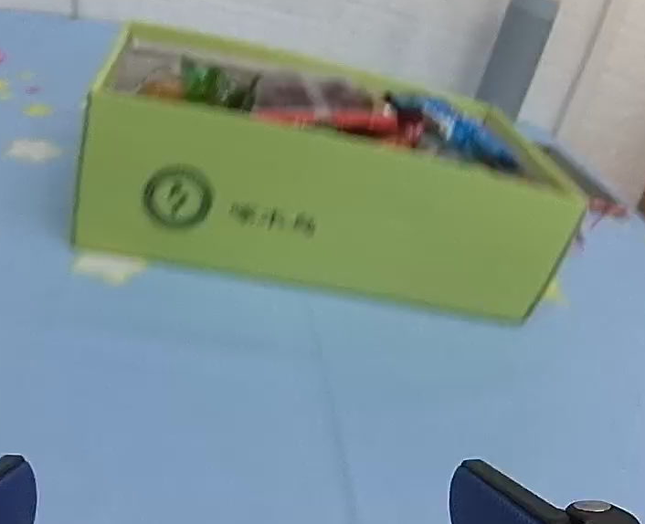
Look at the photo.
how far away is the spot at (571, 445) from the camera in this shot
About 34cm
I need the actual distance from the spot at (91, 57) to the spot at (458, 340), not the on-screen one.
About 45cm
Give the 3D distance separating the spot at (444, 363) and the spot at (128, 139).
About 20cm
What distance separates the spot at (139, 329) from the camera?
About 31cm
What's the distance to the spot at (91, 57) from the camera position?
About 62cm
